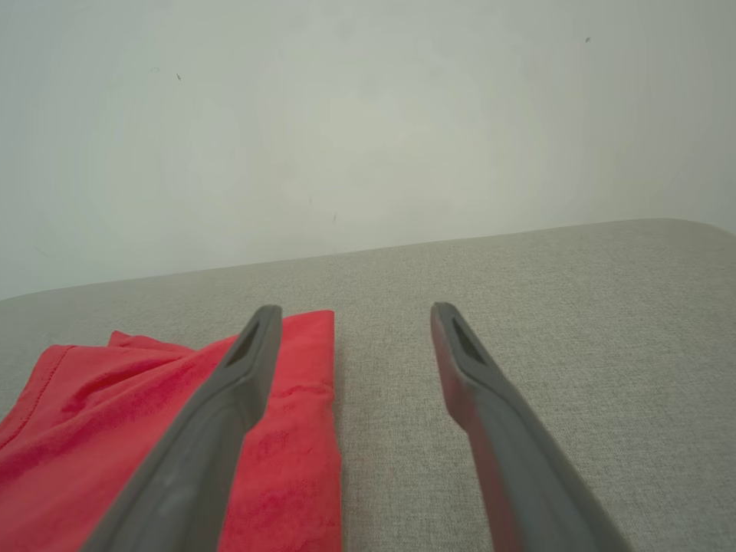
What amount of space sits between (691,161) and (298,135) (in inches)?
22.62

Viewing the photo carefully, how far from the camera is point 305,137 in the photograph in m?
0.583

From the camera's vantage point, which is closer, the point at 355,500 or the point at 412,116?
the point at 355,500

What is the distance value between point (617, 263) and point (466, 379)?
33.1 centimetres

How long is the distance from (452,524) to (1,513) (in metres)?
0.212

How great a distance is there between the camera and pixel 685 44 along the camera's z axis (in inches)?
19.07

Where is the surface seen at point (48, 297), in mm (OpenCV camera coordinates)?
(-435, 28, 504)

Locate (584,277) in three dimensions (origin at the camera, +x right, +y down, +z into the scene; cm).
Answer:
(18.9, 0.1, 32.6)

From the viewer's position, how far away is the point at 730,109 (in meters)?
0.506

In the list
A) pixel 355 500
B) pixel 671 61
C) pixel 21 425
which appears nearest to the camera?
pixel 355 500

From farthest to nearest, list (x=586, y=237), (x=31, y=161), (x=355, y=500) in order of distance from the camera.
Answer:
(x=31, y=161)
(x=586, y=237)
(x=355, y=500)

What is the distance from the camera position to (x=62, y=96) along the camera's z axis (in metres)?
0.595

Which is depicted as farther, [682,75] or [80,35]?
[80,35]

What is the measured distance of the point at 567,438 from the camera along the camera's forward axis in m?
0.192

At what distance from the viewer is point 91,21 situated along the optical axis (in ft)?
1.799

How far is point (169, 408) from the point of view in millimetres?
205

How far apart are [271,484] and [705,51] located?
69.6 cm

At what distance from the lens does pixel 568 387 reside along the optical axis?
21.9 centimetres

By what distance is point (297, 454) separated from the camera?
17.5cm

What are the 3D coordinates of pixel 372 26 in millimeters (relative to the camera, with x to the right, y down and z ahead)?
(7, -330, 518)

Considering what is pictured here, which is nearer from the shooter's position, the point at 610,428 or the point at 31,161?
the point at 610,428

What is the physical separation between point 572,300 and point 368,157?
1.269 feet

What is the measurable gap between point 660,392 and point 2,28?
914 mm
